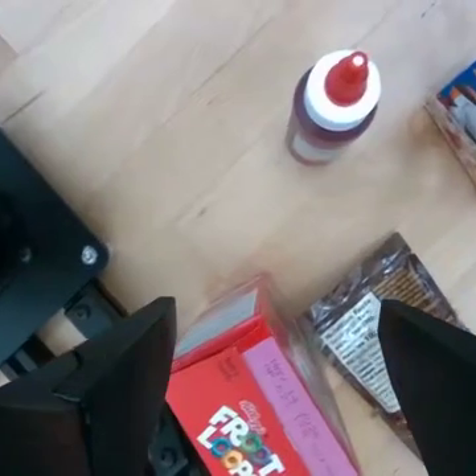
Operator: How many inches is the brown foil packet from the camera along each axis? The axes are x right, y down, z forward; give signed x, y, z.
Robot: (3.5, 0.8, 9.9)
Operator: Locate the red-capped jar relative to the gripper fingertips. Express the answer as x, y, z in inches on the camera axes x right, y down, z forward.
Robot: (1.0, -2.9, 1.7)
